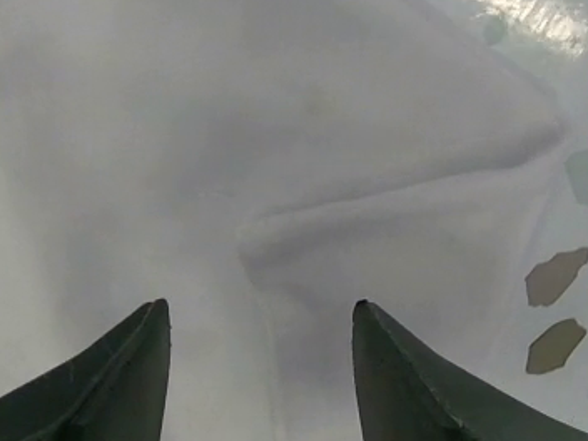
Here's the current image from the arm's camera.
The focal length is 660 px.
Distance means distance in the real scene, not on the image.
The distance of pixel (77, 69) from pixel (274, 403) is about 0.11m.
A string stretched from pixel (537, 15) to pixel (177, 129) would measure 0.09m.
The z-distance from the camera to pixel (537, 15) is 0.15m.
The distance between the lens and pixel (177, 129) is 0.17m.
